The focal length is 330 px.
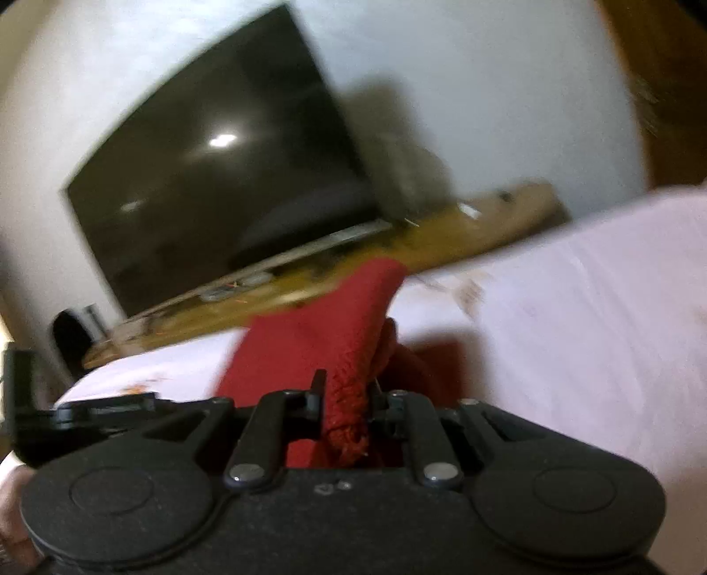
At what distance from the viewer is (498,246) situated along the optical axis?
0.665 metres

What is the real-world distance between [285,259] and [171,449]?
93.1cm

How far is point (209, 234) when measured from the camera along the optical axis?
96.8 cm

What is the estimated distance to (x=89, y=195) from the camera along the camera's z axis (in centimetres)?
96.9

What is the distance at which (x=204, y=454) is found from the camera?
63 mm

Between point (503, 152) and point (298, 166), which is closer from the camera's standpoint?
point (298, 166)

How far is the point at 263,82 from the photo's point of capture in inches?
28.06

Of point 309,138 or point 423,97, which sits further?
point 423,97

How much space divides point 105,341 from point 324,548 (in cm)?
196.8

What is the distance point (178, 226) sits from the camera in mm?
971

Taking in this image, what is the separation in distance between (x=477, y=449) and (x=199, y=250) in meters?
1.083

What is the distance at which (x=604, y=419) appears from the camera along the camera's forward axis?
0.481ft

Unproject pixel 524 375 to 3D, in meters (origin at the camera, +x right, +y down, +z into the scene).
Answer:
(0.135, 0.059, 0.214)

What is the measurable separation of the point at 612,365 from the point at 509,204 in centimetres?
72.4

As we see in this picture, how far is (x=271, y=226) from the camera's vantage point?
0.921 metres

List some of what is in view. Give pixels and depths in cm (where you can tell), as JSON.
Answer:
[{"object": "red cloth", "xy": [327, 335]}, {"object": "dark TV", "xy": [212, 176], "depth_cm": 87.0}]

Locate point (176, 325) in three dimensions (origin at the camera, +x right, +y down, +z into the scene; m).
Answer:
(-0.607, 0.104, 1.074)
